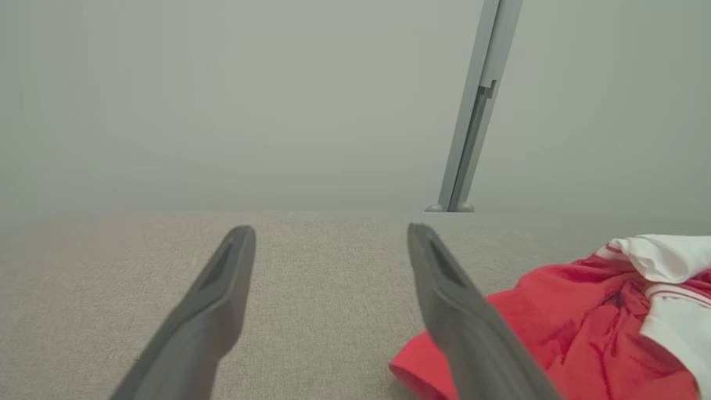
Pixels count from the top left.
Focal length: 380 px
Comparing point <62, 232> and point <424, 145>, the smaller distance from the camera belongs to point <62, 232>.
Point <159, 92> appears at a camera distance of sixty-three centimetres.
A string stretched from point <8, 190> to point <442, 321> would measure eighty-six centimetres.
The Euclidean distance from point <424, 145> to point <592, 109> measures thirty-six centimetres.
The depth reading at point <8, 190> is sixty-five centimetres.
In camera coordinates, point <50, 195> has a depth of sixty-seven centimetres.
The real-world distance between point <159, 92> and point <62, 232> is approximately thirty-two centimetres.
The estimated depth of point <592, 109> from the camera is eighty-one centimetres.
